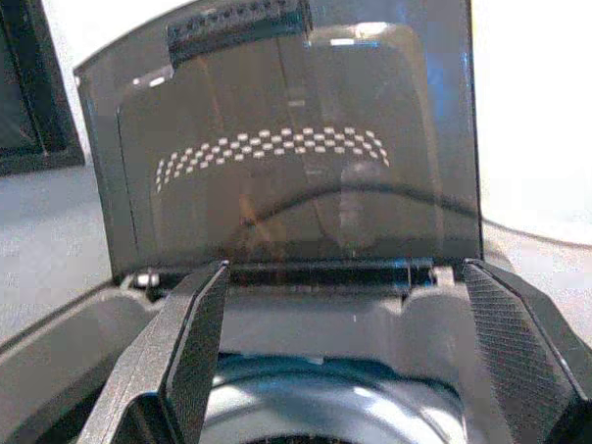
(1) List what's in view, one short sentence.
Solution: There's a tinted see-through lid standing open, a grey machine body with a shiny round opening, two dark gripper fingers, a cable and a pale wall.
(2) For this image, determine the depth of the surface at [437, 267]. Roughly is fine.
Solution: 36 centimeters
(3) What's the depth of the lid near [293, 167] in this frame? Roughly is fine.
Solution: 40 centimeters
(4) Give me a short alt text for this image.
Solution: Gripper camera view of a machine with its tinted see-through cover raised, between two dark gripper fingers.
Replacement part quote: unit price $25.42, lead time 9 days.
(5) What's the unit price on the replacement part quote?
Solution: The unit price is $25.42.
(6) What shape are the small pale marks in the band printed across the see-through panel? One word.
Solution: Square
